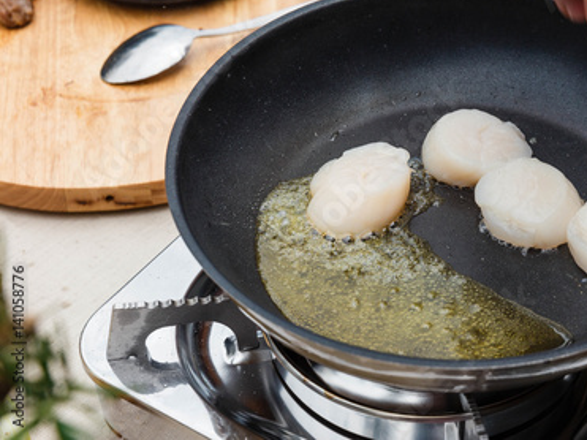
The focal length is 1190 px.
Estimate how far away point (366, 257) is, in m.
0.59
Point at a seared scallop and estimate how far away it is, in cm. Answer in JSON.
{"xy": [527, 203], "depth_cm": 58.3}
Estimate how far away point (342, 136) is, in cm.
64.2
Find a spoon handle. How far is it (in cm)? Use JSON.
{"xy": [249, 22], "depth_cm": 77.9}
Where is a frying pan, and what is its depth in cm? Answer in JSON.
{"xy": [399, 103], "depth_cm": 65.7}
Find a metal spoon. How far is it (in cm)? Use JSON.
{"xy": [166, 48], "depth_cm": 75.0}
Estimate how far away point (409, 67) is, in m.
0.66
